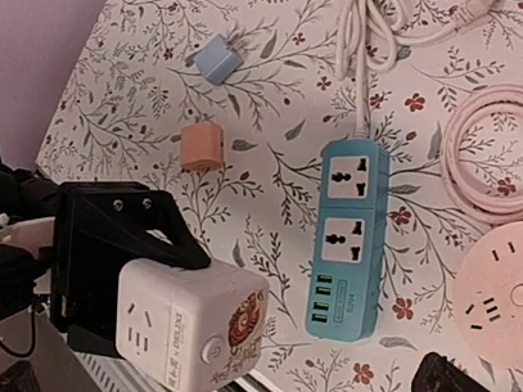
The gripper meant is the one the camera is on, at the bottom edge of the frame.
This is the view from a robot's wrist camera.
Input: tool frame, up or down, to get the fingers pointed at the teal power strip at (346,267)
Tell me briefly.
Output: You'd move down.
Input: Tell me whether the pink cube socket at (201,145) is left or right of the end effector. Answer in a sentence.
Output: Relative to the end effector, the pink cube socket at (201,145) falls on the left.
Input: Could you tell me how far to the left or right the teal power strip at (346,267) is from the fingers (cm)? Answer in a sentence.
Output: The arm's lateral step to align the jaws with the teal power strip at (346,267) is 9cm to the right.
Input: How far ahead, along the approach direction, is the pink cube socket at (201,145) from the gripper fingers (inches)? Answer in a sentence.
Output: The gripper's remaining advance to be level with the pink cube socket at (201,145) is 14in.
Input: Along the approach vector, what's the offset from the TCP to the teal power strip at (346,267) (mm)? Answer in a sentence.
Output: Moving straight along its axis, the tool tip reaches the level of the teal power strip at (346,267) after 193mm.
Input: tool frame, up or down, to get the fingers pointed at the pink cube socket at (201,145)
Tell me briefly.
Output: You'd move down.
